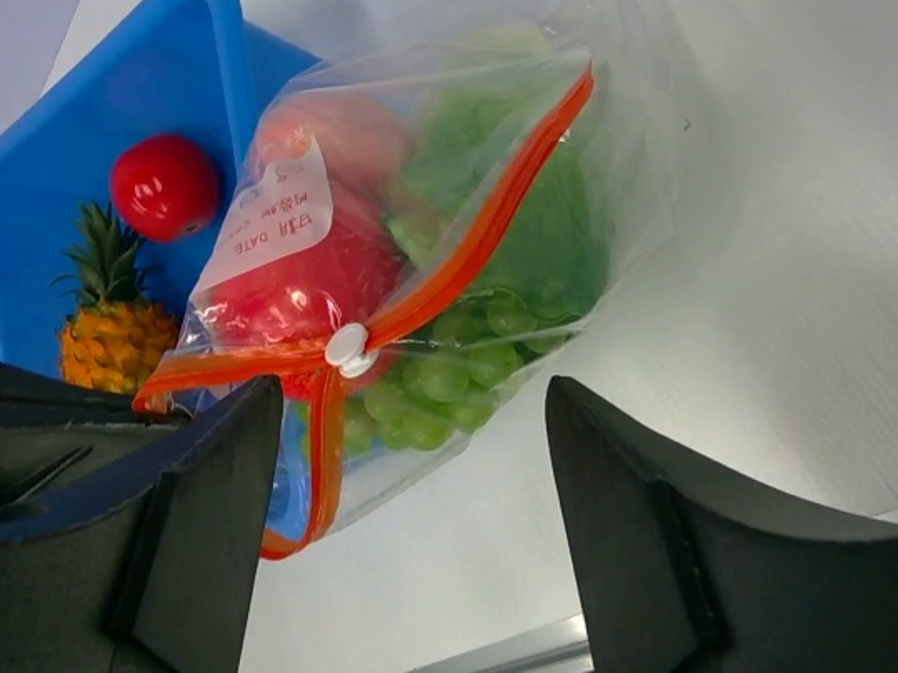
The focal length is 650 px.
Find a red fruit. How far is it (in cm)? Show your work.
Pixel: (164, 180)
Edge pixels: (118, 212), (212, 165)
Apparent span = sqrt((212 - 118)^2 + (212 - 165)^2) = 105 px
True span: about 7.8 cm
Depth = focal length * true span / apparent span = 650 * 7.8 / 105 = 48.3 cm
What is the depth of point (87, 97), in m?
0.434
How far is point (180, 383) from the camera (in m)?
0.215
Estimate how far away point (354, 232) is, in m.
0.224
